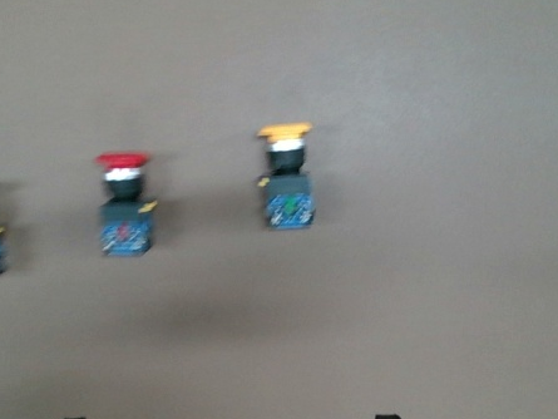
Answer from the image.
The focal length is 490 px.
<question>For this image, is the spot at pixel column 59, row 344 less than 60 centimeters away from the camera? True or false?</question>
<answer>True</answer>
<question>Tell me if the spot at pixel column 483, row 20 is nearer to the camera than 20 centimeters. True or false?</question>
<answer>False</answer>
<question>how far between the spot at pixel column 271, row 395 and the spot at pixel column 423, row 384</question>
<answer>13.3 centimeters</answer>
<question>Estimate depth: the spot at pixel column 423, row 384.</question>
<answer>41.6 centimeters</answer>
